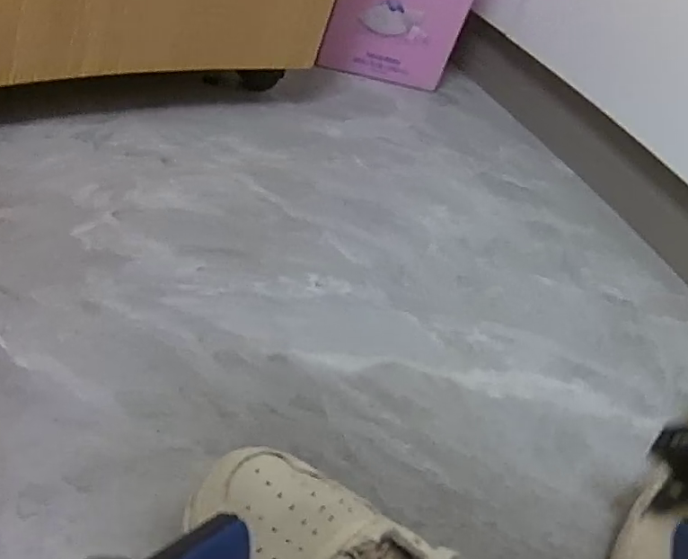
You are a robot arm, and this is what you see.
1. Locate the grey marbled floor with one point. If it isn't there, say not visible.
(314, 272)
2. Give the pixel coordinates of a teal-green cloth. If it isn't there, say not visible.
not visible
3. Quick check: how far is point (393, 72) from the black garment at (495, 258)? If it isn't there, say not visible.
not visible
